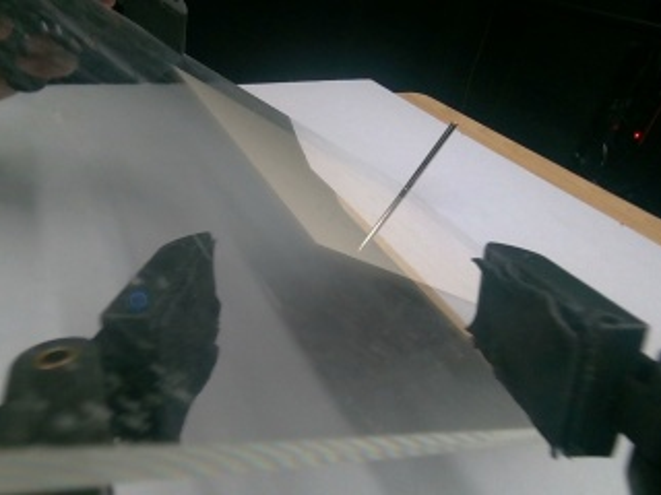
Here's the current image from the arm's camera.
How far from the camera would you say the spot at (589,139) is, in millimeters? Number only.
1714
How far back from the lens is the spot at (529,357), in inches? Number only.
3.1
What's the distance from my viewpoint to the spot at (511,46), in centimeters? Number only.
142.9
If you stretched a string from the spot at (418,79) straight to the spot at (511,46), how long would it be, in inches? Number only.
12.5
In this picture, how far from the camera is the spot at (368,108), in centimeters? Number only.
55.4
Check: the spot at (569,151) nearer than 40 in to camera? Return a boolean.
false
